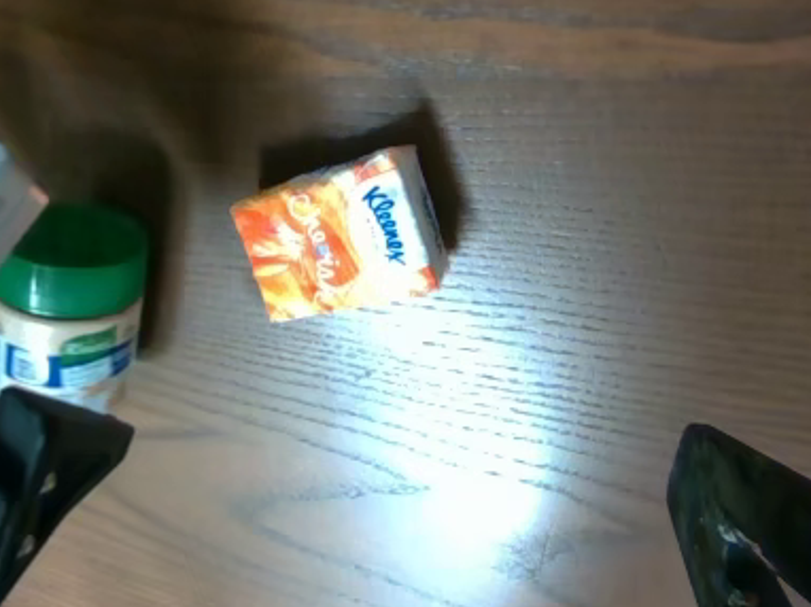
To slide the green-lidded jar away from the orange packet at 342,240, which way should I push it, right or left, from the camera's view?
left
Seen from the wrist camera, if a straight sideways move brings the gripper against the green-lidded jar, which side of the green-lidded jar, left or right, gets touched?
right
